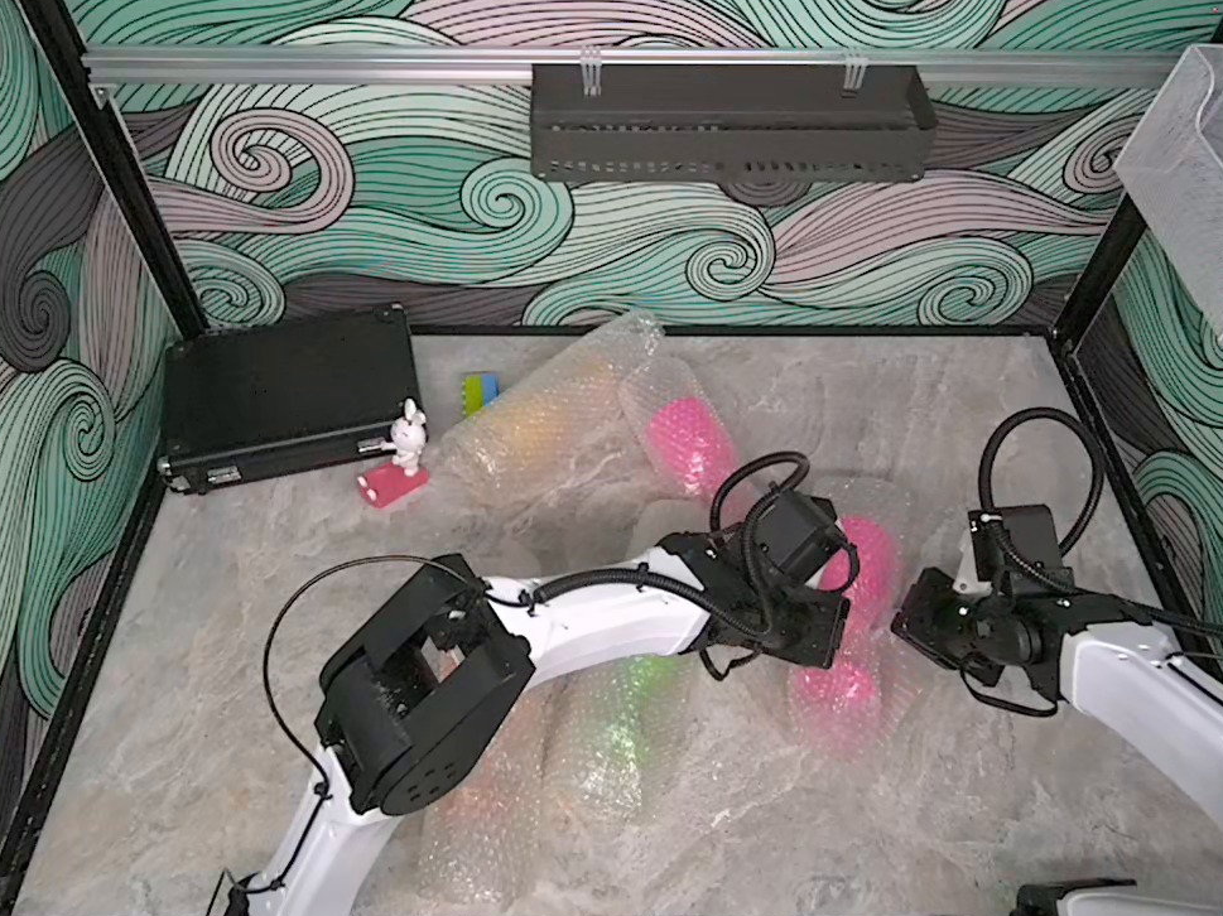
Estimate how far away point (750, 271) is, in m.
1.22
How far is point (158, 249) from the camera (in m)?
1.14
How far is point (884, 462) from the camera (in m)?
1.10
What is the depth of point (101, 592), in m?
1.04
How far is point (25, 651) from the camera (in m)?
0.91
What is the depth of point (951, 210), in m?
1.13
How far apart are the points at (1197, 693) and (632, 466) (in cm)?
64.4
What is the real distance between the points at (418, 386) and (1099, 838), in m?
0.87
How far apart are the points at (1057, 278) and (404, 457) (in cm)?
87.6
